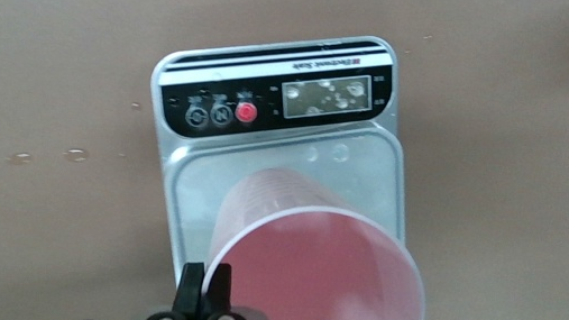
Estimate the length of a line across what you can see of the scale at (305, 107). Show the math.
Real size ~ 14.0 cm
Edge pixels: (163, 168), (396, 138)
Size in the image = sqrt((396 - 163)**2 + (168 - 138)**2) = 235 px
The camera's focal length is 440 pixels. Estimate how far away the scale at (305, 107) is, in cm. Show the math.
Distance = focal length * real size / size in the image = 440 * 14.0 / 235 = 26.2 cm
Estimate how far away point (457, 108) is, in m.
0.298
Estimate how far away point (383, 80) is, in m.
0.266
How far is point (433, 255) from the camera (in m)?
0.323
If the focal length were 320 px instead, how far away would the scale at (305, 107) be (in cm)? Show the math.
Distance = focal length * real size / size in the image = 320 * 14.0 / 235 = 19.1 cm
